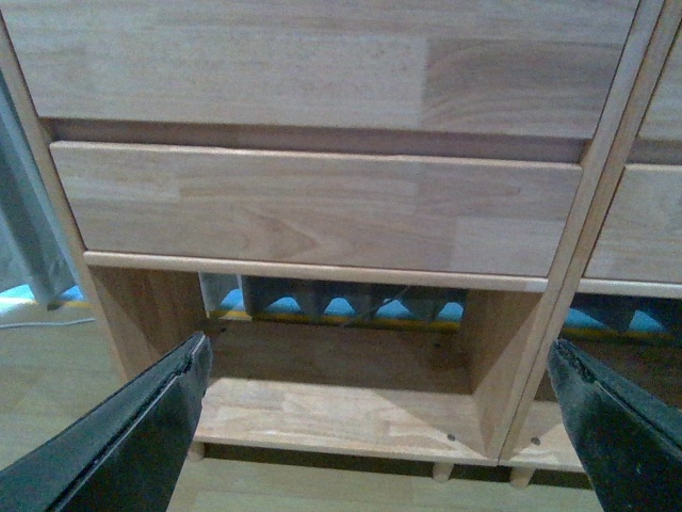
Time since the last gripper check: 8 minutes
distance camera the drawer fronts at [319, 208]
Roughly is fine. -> Maybe 42cm.
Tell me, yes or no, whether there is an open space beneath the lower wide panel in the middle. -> Yes, there is.
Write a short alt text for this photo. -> Two dark gripper fingers in front of a pale cabinet with wide front panels and an open shelf at the bottom.
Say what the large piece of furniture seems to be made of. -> It seems to be made of light-coloured wood.
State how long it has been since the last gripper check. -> 8 minutes
